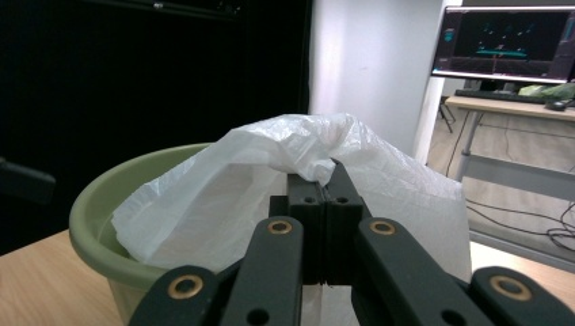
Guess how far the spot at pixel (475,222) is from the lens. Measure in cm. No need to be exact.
177 centimetres
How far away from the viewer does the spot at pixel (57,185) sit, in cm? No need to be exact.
105 centimetres
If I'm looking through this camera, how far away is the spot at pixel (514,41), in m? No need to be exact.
1.47 metres
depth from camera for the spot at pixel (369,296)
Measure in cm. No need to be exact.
7 centimetres
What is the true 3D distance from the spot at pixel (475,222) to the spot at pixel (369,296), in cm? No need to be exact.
206 centimetres
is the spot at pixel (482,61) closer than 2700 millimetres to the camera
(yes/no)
yes
